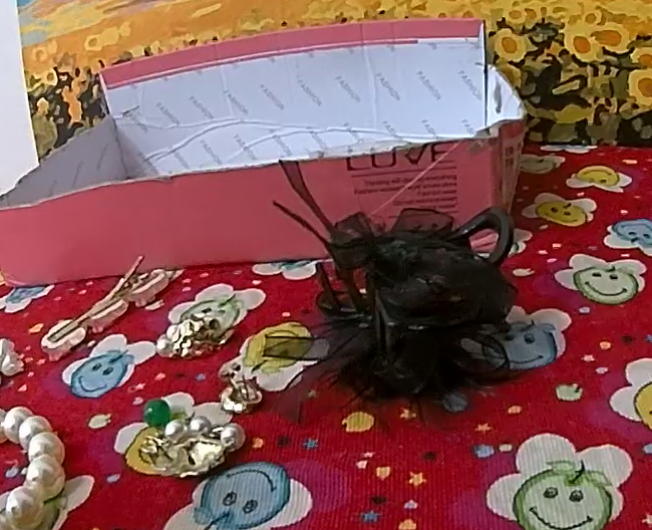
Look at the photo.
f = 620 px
(1) Depth to point x=315, y=200, please. Use mm. Number only.
Solution: 262
(2) Work out how much farther point x=473, y=274 lies from the camera than point x=512, y=493 does. Use mm. Number only.
Solution: 35
(3) What distance is there between point x=195, y=495 and point x=473, y=274 in mm? Number only.
Solution: 104
(4) Which one is more in the foreground, point x=195, y=495 or point x=134, y=11?
Solution: point x=195, y=495
(5) Estimate depth: point x=294, y=85. Use mm. Number only.
Solution: 406
(6) Estimate the camera's range to point x=640, y=131. Use mm. Number only.
Solution: 380
